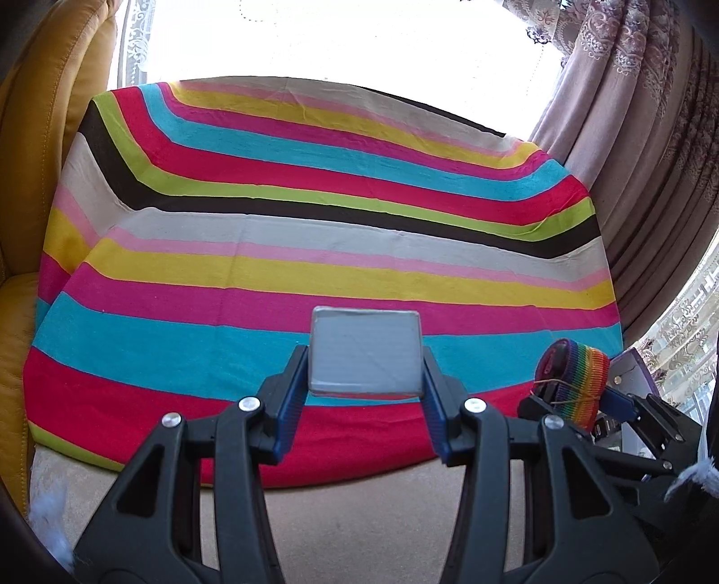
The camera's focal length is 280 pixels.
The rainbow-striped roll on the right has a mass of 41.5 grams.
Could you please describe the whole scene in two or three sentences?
A large covering with stripes of pink, red, blue, green, yellow, white and black is spread out in front of a bright window, with a yellow seat on the left and mauve curtains on the right. In the foreground, a dark gripper has a pale, rounded rectangular block between its fingertips. At the right, a rainbow-striped roll is by another dark mechanical arm, with a box behind it.
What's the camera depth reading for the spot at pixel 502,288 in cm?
33.2
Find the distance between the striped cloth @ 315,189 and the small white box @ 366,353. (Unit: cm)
34.5
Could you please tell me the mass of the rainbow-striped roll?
The rainbow-striped roll has a mass of 41.5 grams.
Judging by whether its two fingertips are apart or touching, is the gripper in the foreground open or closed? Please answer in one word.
Open
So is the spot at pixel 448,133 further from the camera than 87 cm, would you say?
No
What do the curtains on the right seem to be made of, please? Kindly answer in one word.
Fabric
